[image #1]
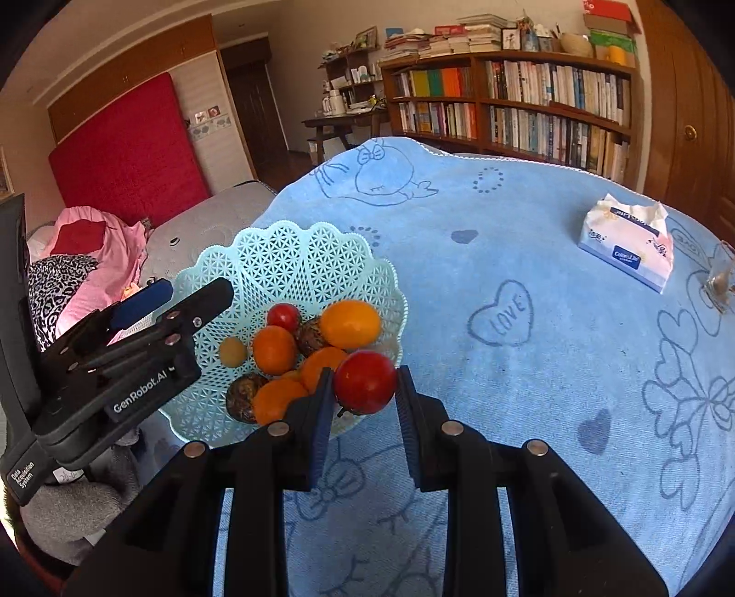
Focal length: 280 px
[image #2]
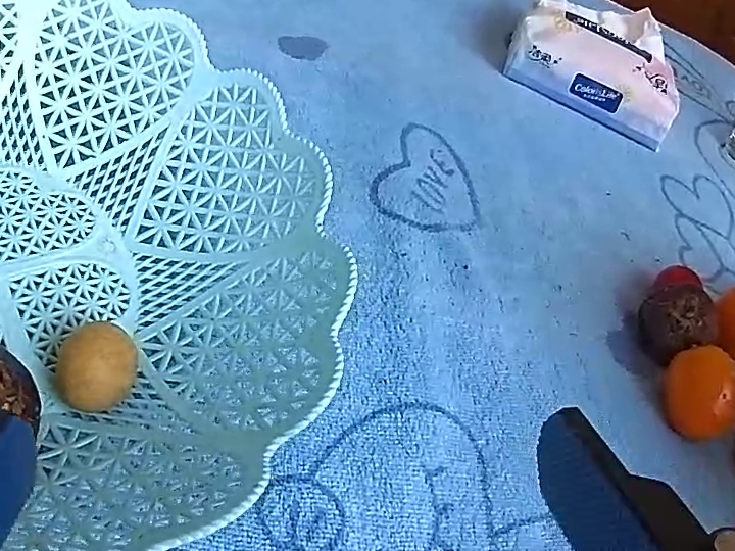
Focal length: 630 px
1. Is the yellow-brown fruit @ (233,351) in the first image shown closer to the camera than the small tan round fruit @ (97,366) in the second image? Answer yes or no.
No
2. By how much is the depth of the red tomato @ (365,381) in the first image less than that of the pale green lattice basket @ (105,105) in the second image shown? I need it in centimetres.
13.3 cm
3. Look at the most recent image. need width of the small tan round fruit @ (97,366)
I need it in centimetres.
~2.5 cm
